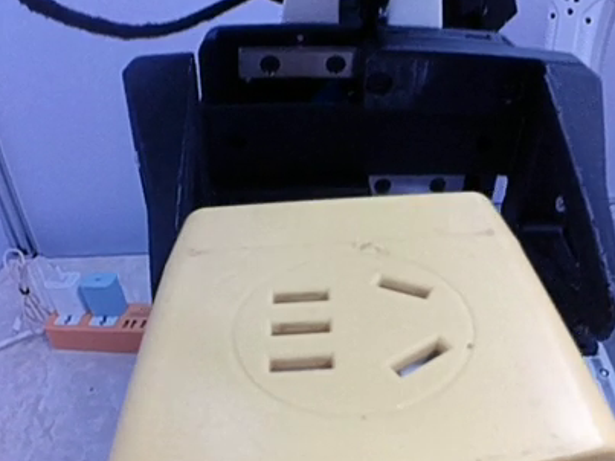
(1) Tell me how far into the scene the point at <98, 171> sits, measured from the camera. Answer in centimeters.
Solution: About 77.5 centimeters.
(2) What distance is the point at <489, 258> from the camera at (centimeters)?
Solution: About 7.3 centimeters.
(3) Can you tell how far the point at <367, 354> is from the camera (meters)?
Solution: About 0.060 meters.
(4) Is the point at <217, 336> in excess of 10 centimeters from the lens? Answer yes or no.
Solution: No.
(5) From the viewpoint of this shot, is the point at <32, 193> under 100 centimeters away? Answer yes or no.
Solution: Yes.
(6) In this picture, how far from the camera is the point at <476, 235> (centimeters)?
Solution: About 7.8 centimeters.
